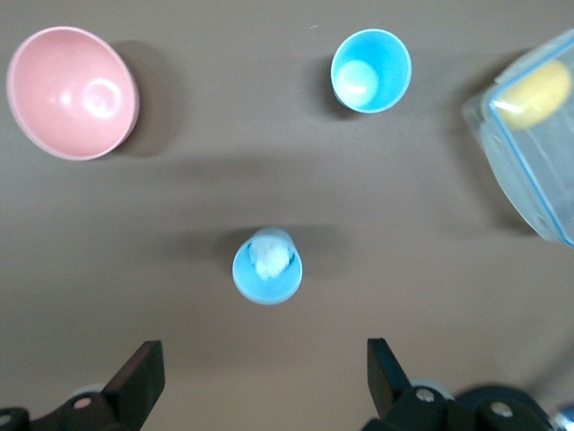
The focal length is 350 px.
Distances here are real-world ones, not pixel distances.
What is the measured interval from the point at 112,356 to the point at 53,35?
415 mm

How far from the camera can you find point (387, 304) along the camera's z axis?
47.2 cm

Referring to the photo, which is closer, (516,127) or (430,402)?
(430,402)

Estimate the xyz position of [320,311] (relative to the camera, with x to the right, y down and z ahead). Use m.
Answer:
(0.043, 0.129, 0.476)

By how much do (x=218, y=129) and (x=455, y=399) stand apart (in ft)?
1.645

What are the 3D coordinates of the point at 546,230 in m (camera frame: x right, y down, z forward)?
(0.282, 0.015, 0.376)

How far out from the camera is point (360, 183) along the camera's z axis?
0.436m

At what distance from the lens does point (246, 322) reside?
0.482 metres

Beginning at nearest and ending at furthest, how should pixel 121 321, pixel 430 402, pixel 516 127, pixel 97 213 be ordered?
pixel 430 402 < pixel 516 127 < pixel 97 213 < pixel 121 321

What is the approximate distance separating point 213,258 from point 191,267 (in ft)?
0.107

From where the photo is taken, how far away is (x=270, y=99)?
415mm

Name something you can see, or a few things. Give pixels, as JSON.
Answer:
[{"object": "clear box", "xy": [528, 135]}]

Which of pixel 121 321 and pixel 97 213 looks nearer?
pixel 97 213

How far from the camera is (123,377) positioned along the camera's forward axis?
118 millimetres

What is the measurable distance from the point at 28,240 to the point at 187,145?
0.256 meters

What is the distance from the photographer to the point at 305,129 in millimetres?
422

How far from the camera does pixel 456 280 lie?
18.19 inches

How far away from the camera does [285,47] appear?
1.318 ft
